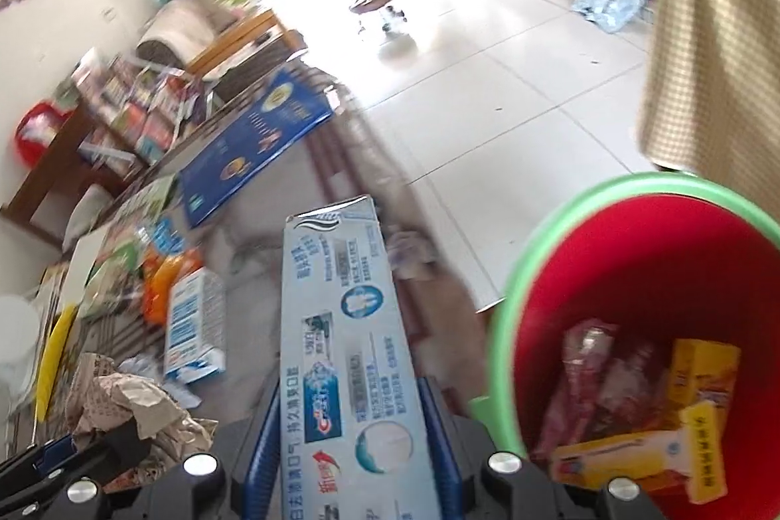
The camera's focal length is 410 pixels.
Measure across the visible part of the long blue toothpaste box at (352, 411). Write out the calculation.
Real span ≈ 3.6 cm
Edge pixels: (282, 424), (419, 400)
Apparent span = √((419 - 282)² + (424 - 400)²) = 139 px
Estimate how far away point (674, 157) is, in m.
0.405
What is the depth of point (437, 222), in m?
1.312
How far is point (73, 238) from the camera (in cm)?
87.7
